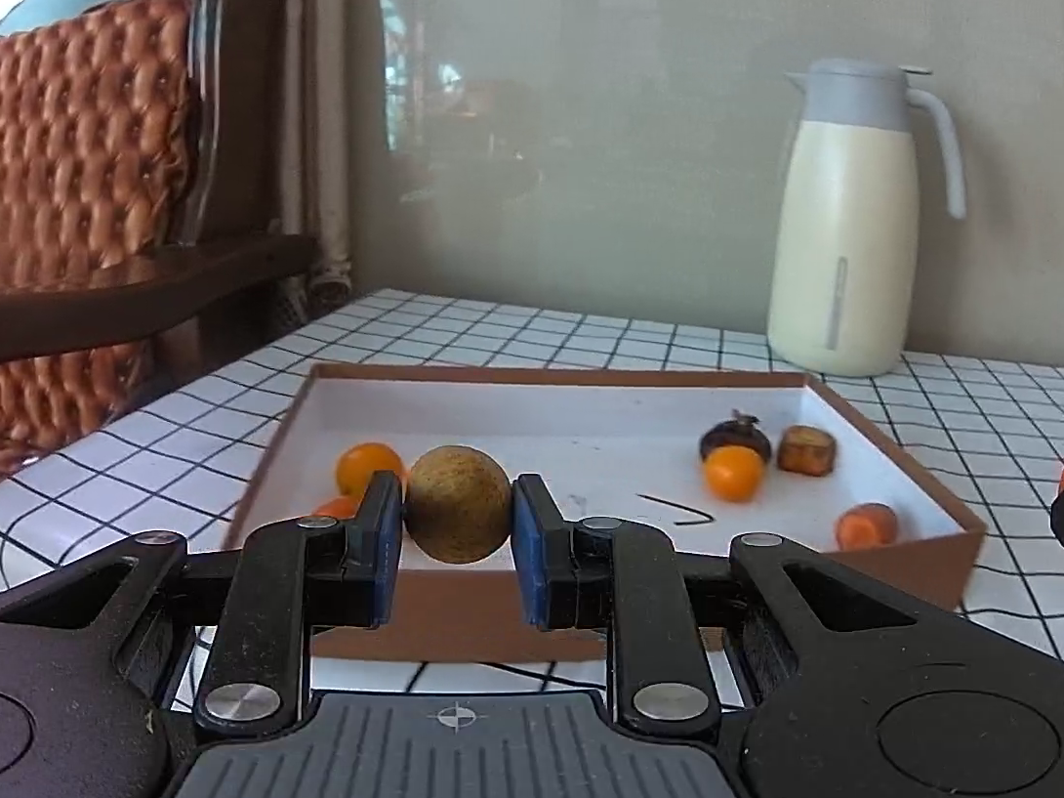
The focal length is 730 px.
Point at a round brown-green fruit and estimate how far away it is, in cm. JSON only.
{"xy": [460, 493], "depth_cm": 13.6}
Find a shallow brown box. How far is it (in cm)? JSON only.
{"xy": [612, 441], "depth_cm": 46.9}
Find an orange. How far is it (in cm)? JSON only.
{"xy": [731, 471], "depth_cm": 38.7}
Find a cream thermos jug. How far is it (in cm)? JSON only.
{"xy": [845, 260], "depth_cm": 56.5}
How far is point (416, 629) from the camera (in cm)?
26.8
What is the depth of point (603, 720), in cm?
5.9
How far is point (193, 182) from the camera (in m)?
0.734
